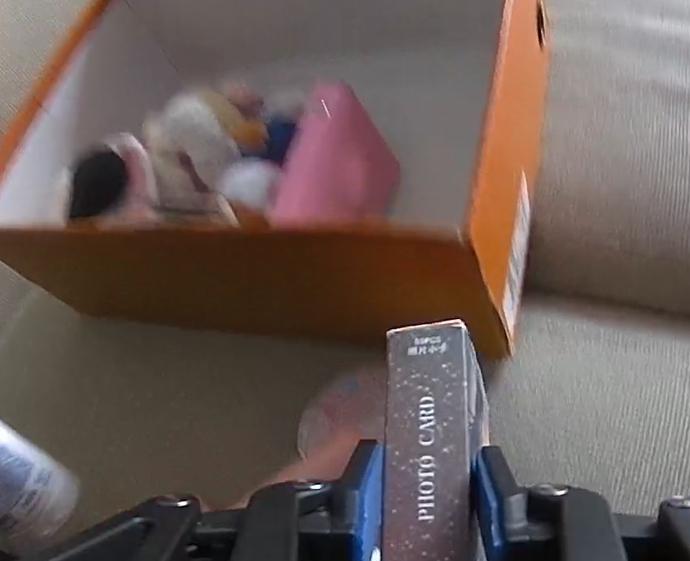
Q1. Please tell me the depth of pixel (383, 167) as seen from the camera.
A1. 326mm

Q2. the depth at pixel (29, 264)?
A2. 318mm

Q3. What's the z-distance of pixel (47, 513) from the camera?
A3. 232mm

